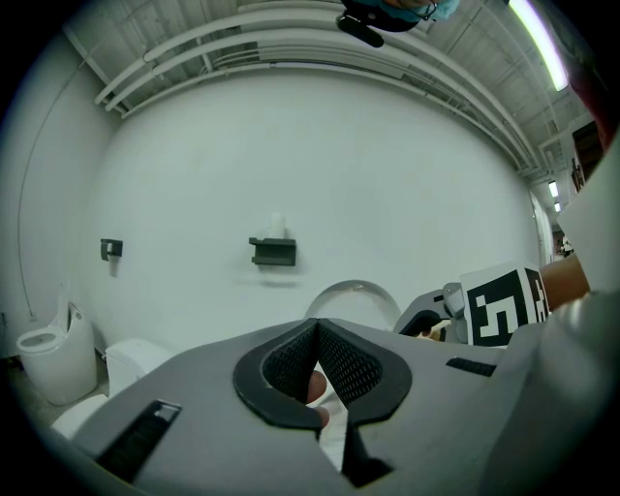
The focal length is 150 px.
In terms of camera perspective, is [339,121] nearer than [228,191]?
No

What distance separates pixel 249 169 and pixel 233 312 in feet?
2.137

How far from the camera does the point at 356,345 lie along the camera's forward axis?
0.219ft

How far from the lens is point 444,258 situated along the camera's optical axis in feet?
2.117

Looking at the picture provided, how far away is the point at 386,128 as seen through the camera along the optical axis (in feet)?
2.387

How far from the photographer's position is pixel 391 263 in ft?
2.019

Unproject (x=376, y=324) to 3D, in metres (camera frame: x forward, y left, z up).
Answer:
(0.399, -0.195, -0.240)

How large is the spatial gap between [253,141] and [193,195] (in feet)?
1.341

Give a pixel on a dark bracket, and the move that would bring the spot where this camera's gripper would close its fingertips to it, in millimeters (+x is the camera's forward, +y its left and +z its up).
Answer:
(271, 251), offset (462, 173, 34)

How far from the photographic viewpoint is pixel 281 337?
77mm

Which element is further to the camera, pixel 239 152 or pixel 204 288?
pixel 239 152

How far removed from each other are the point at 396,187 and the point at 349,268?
497mm

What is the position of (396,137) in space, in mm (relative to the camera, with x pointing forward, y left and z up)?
(726, -533, 699)

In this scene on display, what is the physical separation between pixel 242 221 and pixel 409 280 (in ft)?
2.640

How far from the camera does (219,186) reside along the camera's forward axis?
1.950ft

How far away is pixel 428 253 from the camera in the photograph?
639 millimetres

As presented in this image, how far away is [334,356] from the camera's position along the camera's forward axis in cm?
8.2

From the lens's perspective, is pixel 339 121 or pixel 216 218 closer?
pixel 216 218
